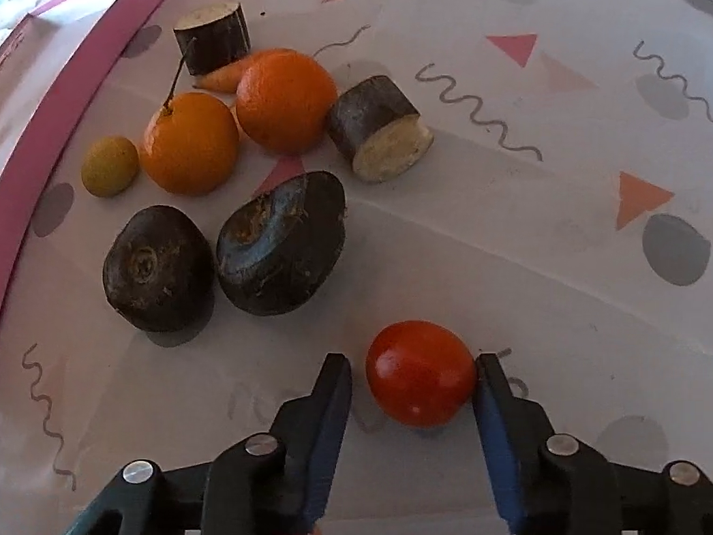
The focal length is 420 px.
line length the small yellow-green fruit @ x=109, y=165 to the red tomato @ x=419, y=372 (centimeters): 15.1
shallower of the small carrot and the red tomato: red tomato
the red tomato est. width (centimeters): 3.1
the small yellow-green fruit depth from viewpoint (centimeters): 14.2
